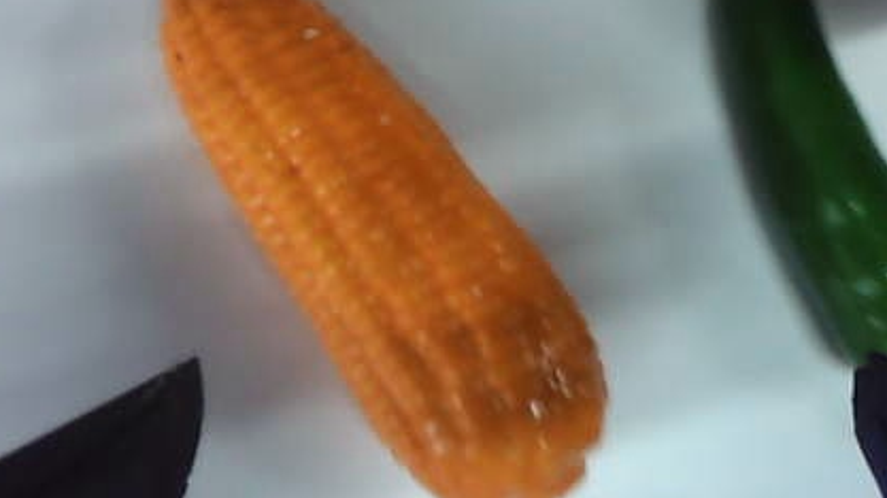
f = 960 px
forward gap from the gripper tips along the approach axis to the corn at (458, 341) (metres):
0.043
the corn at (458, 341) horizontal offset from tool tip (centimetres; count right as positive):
-1.4
